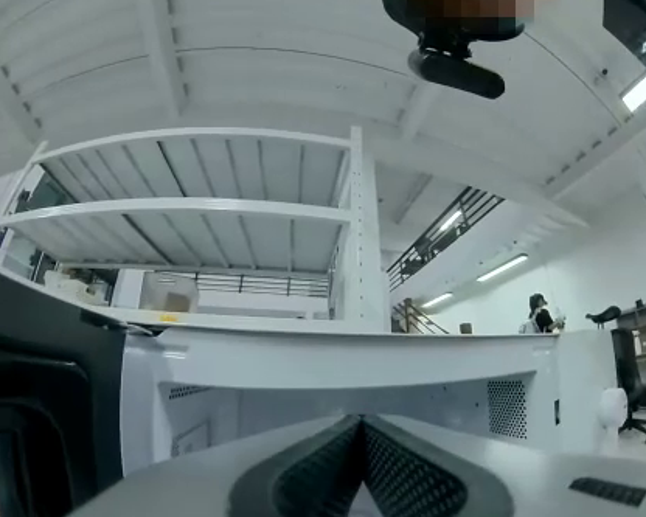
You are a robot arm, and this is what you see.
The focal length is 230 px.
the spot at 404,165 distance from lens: 199.6 centimeters
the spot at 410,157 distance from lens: 191.5 centimeters
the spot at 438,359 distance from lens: 12.4 centimeters
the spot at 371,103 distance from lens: 180.5 centimeters
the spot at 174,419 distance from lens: 11.5 centimeters
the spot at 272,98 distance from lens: 182.5 centimeters
